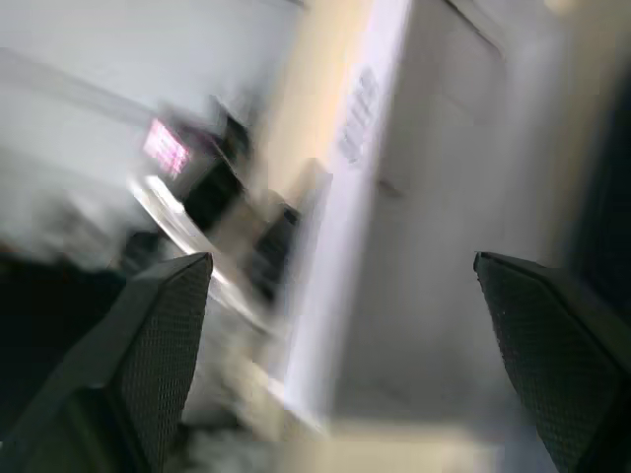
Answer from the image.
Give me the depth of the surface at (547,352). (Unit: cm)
around 7.2 cm

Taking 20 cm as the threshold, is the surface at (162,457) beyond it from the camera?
no

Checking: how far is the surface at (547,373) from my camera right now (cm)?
around 7.2 cm

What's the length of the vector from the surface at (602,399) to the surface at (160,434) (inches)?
around 2.9 in

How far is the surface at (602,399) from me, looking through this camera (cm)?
around 6.0 cm

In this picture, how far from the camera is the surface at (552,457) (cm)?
around 7.3 cm

